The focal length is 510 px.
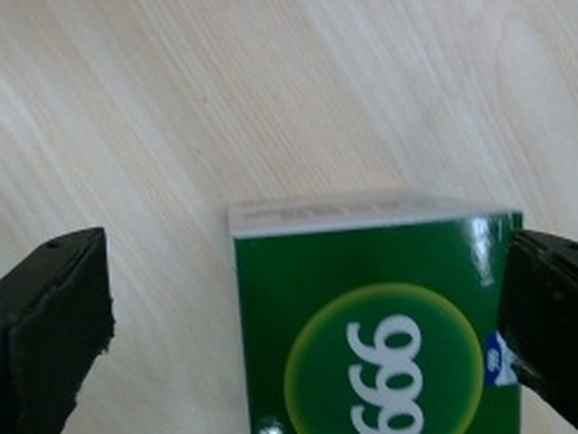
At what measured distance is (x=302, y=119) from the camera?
19.9 centimetres

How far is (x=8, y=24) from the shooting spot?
18.0 centimetres

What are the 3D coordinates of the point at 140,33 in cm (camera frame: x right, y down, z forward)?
(-5.6, -6.9, 18.7)

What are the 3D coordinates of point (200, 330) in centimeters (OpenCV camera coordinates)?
(-3.6, 4.6, 20.4)

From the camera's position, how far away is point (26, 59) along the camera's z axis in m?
0.18

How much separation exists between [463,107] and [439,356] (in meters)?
0.11

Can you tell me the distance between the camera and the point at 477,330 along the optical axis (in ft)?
0.45

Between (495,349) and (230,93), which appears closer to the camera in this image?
(495,349)

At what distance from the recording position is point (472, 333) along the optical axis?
0.445 ft

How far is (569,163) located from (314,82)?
112 millimetres

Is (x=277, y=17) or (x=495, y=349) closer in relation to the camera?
(x=495, y=349)

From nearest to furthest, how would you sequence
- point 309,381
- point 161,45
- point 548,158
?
point 309,381 < point 161,45 < point 548,158

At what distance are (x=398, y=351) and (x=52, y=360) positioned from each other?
0.09 m

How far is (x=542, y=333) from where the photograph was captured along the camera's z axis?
8.5cm

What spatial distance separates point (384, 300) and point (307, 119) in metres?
0.09

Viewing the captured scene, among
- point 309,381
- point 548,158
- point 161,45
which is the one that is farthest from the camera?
point 548,158

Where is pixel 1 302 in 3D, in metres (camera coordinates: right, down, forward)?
(-0.039, 0.012, 0.066)

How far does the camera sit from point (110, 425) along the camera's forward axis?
20.3 cm

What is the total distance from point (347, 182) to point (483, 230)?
79mm

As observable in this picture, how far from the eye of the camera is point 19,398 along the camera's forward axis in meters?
0.06

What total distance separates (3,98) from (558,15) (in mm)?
219

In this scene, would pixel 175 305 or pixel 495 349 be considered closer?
pixel 495 349

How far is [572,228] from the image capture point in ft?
0.72
